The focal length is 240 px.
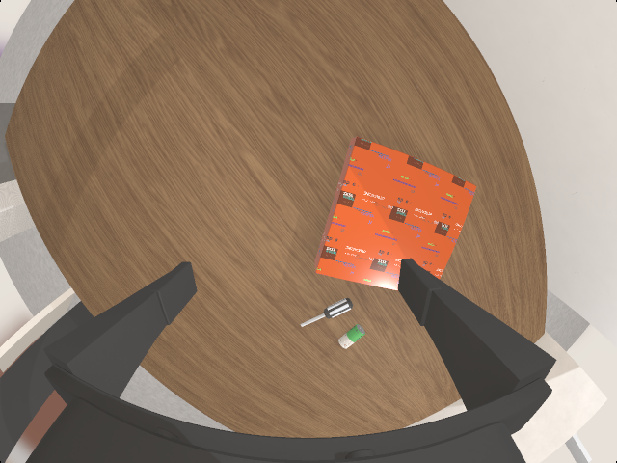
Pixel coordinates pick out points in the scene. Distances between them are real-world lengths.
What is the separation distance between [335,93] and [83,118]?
516 millimetres

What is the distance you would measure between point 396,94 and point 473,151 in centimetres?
17.2

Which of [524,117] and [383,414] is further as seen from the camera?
[383,414]

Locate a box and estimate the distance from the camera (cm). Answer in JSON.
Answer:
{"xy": [390, 216], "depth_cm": 32.8}

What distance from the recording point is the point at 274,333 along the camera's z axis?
44.8 centimetres

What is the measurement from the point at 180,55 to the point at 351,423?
1.02 metres

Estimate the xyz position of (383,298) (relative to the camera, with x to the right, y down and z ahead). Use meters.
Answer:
(0.140, 0.126, 0.422)

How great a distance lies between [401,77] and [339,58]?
101mm

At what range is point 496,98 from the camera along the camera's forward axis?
30.0cm

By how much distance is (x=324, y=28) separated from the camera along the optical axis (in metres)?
0.28

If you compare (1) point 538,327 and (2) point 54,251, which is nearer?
(2) point 54,251

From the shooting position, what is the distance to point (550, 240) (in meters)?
0.52

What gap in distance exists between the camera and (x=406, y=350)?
1.545ft

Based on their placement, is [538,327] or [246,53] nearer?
[246,53]

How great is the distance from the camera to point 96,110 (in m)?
0.30

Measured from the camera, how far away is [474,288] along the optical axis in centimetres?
42.2

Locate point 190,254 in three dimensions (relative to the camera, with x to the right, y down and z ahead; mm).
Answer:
(-213, 41, 394)

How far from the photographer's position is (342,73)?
303 mm

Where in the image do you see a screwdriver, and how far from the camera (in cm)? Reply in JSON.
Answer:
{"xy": [333, 311], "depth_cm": 40.6}

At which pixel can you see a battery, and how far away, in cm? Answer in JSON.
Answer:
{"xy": [351, 336], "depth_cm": 42.3}
